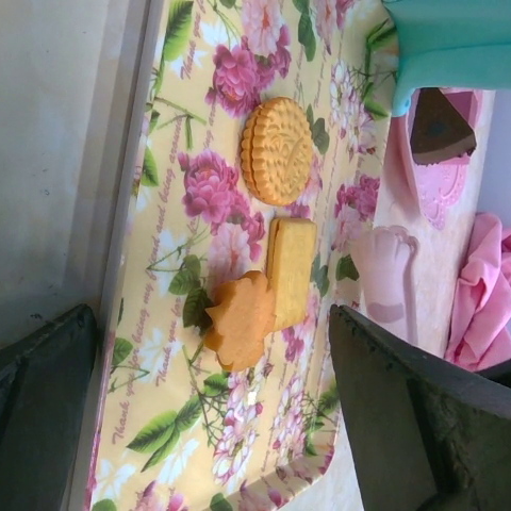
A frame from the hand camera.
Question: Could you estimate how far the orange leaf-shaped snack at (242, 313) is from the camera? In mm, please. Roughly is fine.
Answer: 192 millimetres

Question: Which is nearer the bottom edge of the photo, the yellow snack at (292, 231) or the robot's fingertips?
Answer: The robot's fingertips

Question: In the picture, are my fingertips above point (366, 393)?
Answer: Yes

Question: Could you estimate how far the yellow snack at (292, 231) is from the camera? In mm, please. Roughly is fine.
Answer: 231 millimetres

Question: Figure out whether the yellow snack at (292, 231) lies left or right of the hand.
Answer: Right

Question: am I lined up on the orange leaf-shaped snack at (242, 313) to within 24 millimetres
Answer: No

